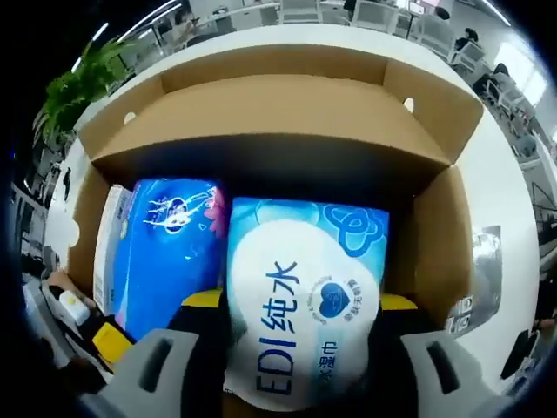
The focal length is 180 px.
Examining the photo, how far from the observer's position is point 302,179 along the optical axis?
0.329ft

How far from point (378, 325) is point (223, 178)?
118 mm

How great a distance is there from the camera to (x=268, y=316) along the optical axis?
0.074 m

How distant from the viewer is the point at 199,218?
0.301 feet

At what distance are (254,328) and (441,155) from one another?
125mm

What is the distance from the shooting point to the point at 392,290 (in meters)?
0.101

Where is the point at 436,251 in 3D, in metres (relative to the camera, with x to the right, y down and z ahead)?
(0.068, 0.018, 0.066)

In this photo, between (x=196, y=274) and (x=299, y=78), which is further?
(x=299, y=78)

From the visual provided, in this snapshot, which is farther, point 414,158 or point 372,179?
point 372,179

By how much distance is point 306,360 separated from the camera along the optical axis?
66mm

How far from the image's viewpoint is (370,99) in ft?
0.348

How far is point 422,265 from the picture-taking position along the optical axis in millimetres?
75

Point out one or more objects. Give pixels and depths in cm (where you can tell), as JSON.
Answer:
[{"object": "cardboard shoe box", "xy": [278, 112], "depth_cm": 8.6}, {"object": "white table", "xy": [496, 192]}, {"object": "blue pack", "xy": [165, 252], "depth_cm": 8.5}]

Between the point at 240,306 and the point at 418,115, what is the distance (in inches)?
5.90

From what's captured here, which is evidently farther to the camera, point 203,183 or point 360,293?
point 203,183

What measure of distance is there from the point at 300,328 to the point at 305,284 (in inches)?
0.86

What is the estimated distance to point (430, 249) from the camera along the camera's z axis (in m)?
0.071

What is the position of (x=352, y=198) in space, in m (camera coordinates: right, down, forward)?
(0.036, -0.009, 0.109)
